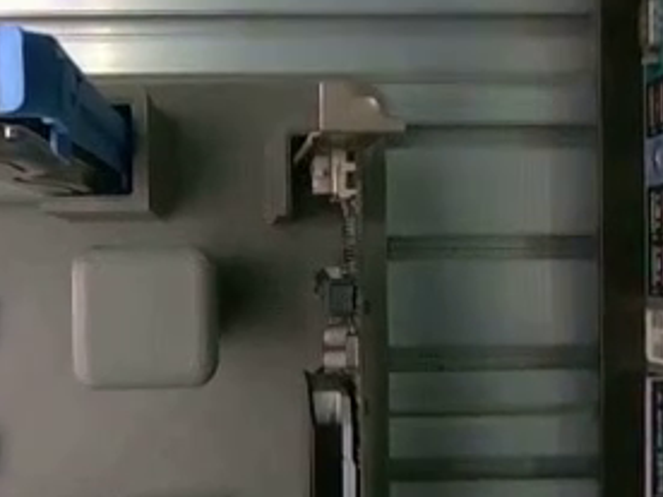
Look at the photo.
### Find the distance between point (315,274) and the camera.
0.302m

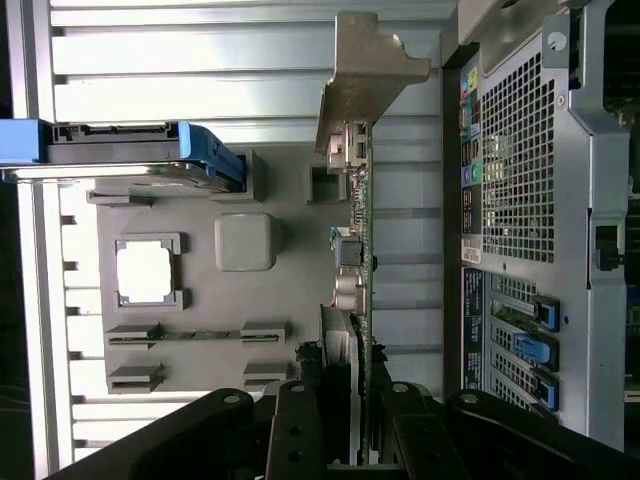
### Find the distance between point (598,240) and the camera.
0.172m

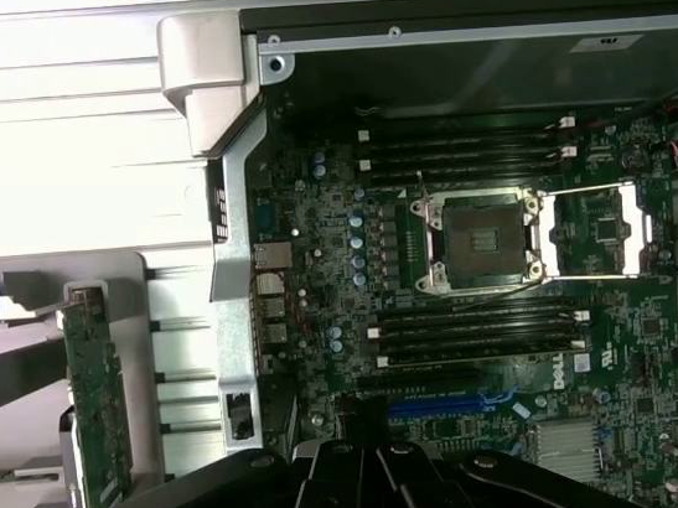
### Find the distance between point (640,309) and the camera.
0.360m

